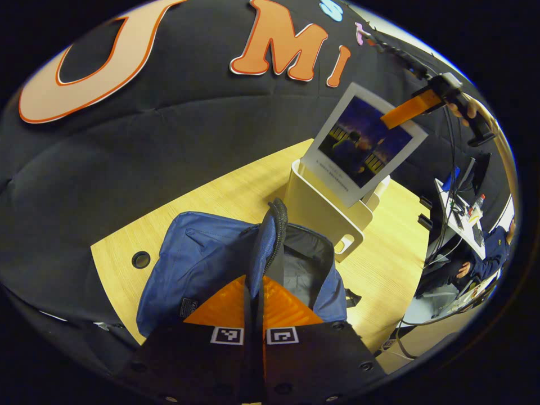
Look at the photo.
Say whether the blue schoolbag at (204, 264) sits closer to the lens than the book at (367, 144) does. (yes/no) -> no
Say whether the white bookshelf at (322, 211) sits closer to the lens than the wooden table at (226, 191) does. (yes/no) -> yes
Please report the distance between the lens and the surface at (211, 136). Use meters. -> 0.430 meters
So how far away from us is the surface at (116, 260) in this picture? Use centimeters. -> 32.6 centimeters
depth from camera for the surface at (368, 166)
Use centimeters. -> 25.3 centimeters
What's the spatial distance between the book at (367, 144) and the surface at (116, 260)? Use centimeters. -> 62.9 centimeters
